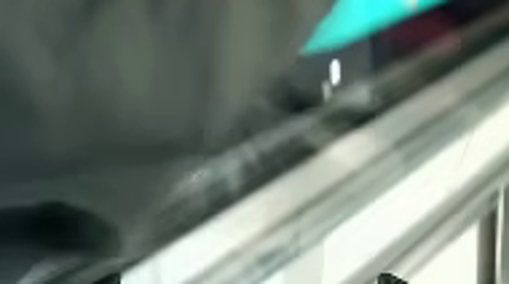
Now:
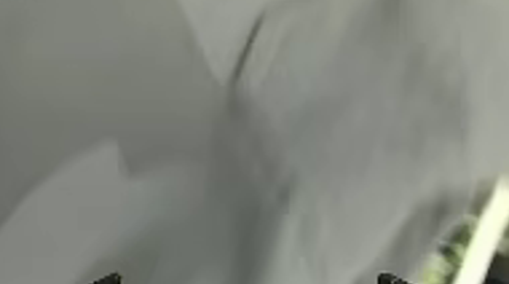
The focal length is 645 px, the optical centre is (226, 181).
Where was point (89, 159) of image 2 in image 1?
out of view
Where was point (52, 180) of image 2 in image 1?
out of view
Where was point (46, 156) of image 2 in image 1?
out of view
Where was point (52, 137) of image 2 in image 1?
out of view
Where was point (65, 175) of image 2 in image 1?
out of view
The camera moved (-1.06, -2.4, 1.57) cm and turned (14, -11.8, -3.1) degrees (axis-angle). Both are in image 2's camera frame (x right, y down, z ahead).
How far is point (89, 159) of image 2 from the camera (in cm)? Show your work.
Match in image 1: out of view, so can't triangulate
Depth ≈ 21.7 cm
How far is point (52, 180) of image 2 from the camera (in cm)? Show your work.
Match in image 1: out of view, so can't triangulate
Depth ≈ 21.2 cm
